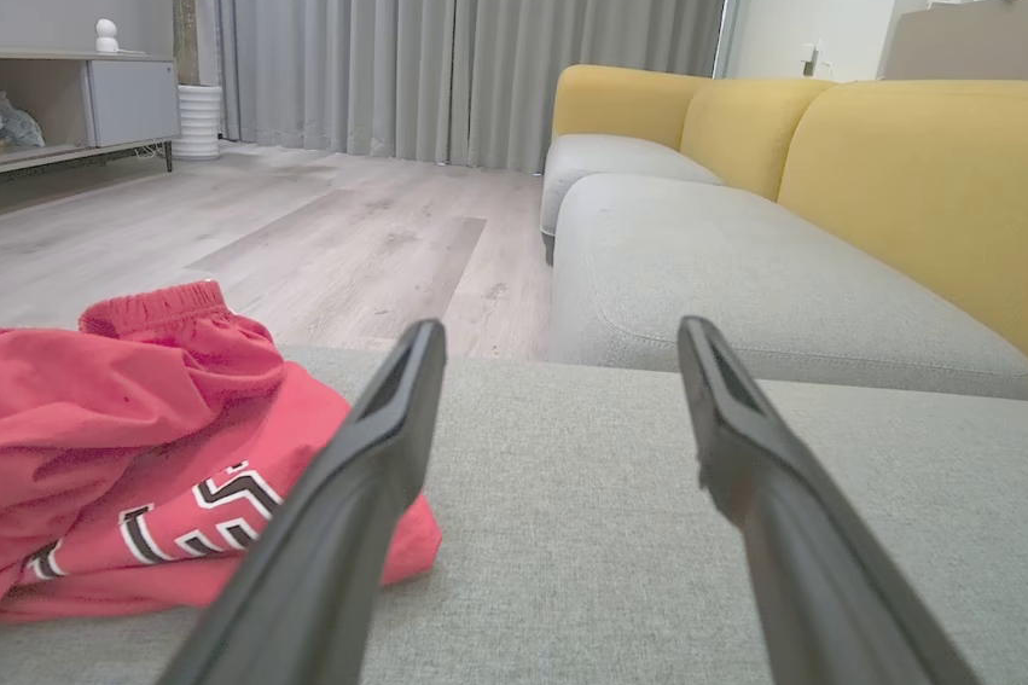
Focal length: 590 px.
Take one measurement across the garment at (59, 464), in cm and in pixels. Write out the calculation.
Real size ≈ 11.3 cm
Edge pixels: (42, 329), (80, 616)
Size in the image = √((80 - 42)² + (616 - 329)²) = 290 px
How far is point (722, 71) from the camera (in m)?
3.374
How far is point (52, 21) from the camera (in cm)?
225.0
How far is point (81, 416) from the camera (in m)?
0.214
